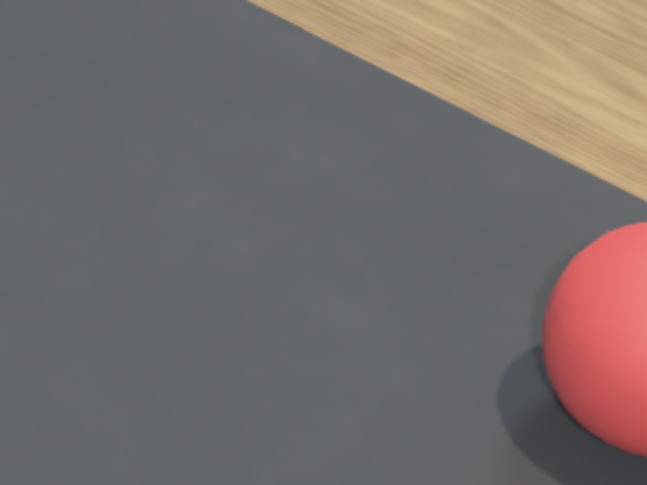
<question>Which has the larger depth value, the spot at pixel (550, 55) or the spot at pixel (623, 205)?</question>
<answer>the spot at pixel (550, 55)</answer>
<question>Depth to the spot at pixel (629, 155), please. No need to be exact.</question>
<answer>2.14 metres</answer>
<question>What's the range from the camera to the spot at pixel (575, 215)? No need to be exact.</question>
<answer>0.68 metres</answer>
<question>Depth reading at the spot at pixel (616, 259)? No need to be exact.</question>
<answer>0.56 metres</answer>
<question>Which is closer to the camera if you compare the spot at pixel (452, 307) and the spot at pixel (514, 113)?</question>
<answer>the spot at pixel (452, 307)</answer>
